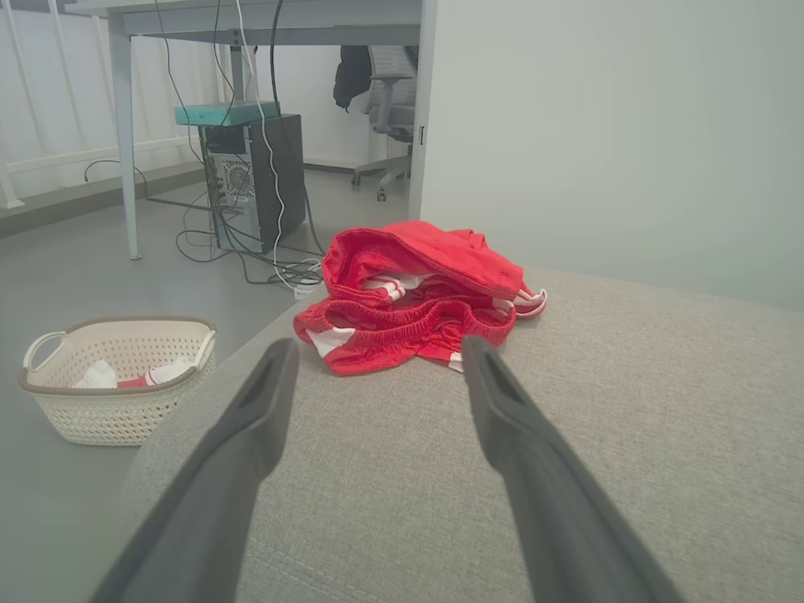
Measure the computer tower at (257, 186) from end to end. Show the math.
Physical size ~ 46.6 cm
Edge pixels: (249, 122), (267, 251)
Apparent size = sqrt((267 - 249)**2 + (251 - 122)**2) = 130 px
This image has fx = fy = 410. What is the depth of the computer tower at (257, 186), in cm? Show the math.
Depth = focal length * physical size / apparent size = 410 * 46.6 / 130 = 147.0 cm
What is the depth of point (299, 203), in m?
1.89
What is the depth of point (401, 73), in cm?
239.0
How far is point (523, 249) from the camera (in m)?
0.89
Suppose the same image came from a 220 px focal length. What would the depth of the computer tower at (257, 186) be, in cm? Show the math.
Depth = focal length * physical size / apparent size = 220 * 46.6 / 130 = 78.9 cm
